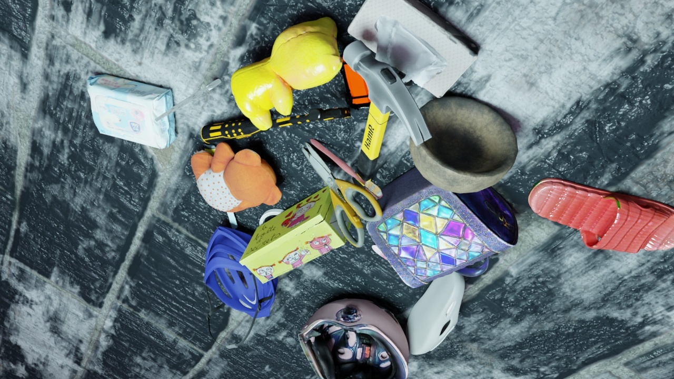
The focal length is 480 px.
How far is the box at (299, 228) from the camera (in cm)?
96.2
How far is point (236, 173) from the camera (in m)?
0.91
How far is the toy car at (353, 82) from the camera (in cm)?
78.0
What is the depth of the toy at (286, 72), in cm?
75.5
